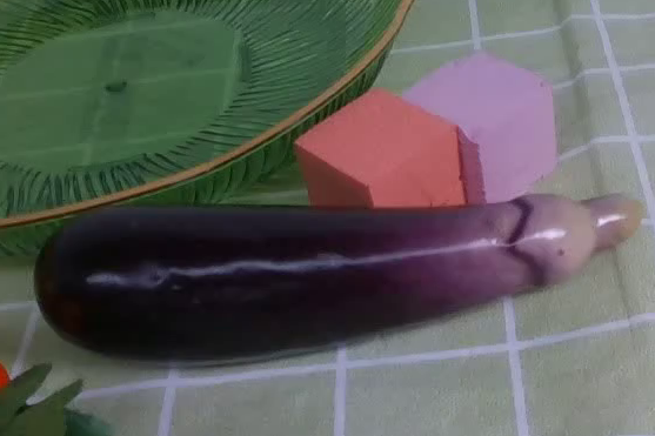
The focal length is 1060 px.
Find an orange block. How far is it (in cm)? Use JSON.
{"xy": [379, 155], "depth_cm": 30.7}
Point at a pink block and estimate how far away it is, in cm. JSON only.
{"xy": [478, 91], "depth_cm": 32.6}
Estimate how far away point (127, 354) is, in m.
0.289
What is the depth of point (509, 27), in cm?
41.3
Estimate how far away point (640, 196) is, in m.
0.328
